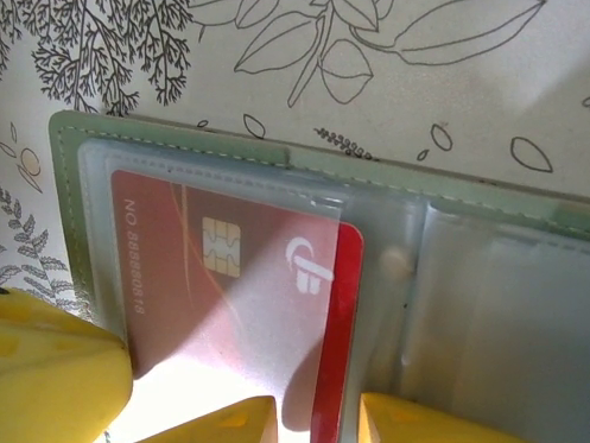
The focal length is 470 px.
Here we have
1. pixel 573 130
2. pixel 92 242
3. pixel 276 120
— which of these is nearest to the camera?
pixel 573 130

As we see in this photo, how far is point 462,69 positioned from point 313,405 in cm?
6.8

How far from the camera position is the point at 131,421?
0.126 metres

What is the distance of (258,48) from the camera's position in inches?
3.25

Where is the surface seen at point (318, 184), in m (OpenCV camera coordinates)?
(0.004, -0.006, 0.080)

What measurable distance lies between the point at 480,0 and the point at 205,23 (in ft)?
0.156

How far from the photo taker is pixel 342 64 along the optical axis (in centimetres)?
7.6

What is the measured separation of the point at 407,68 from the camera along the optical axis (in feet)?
0.234

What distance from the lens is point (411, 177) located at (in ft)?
0.245

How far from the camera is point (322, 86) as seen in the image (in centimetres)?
7.9

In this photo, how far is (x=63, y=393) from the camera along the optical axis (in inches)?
3.63

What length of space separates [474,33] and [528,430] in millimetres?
64

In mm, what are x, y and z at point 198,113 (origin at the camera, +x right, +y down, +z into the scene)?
(-19, -21, 93)

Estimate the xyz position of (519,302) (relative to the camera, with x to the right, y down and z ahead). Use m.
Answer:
(0.034, 0.012, 0.069)

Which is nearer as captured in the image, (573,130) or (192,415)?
(573,130)

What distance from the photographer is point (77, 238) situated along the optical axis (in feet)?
0.379

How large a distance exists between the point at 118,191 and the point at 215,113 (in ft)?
0.091

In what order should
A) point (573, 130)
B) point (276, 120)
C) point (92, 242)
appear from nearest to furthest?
point (573, 130)
point (276, 120)
point (92, 242)

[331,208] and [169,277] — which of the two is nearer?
[331,208]

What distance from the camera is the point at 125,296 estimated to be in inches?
4.26

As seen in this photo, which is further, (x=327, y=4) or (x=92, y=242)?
(x=92, y=242)
